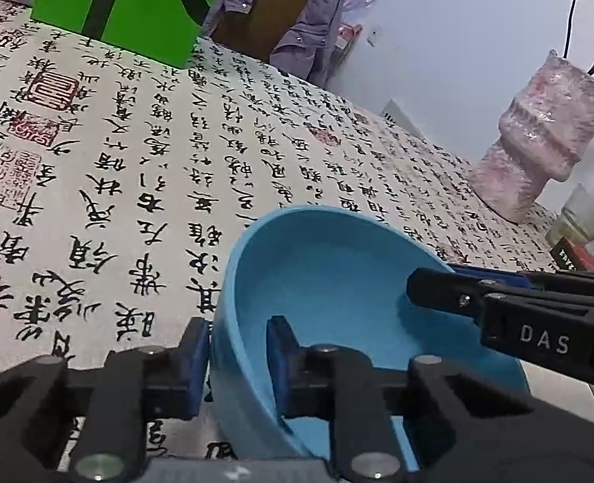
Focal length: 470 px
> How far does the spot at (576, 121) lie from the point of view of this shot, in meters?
0.556 m
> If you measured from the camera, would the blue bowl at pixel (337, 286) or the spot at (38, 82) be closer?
the blue bowl at pixel (337, 286)
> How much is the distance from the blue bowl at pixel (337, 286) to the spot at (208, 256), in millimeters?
85 mm
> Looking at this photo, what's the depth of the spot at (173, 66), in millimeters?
449 mm
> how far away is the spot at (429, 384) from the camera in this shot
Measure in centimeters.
8.7 cm
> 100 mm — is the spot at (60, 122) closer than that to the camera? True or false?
false
